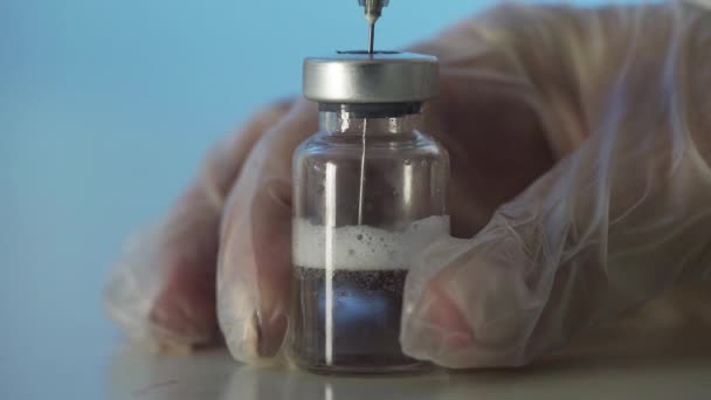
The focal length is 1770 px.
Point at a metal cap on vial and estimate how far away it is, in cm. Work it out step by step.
Pixel: (371, 77)
Edge pixels: (304, 78), (436, 76)
Size in pixels = sqrt((436 - 304)**2 + (78 - 76)**2) = 132 px
Physical size ~ 1.9 cm
Distance from the camera = focal length * physical size / size in pixels = 1770 * 1.9 / 132 = 25.5 cm
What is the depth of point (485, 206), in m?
0.32
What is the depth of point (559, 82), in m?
0.33
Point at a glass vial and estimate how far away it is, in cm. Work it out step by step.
Pixel: (363, 218)
Edge pixels: (342, 372), (388, 54)
Size in pixels = sqrt((388 - 342)**2 + (372 - 54)**2) = 321 px
Physical size ~ 4.8 cm
Distance from the camera = focal length * physical size / size in pixels = 1770 * 4.8 / 321 = 26.5 cm
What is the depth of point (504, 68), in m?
0.33
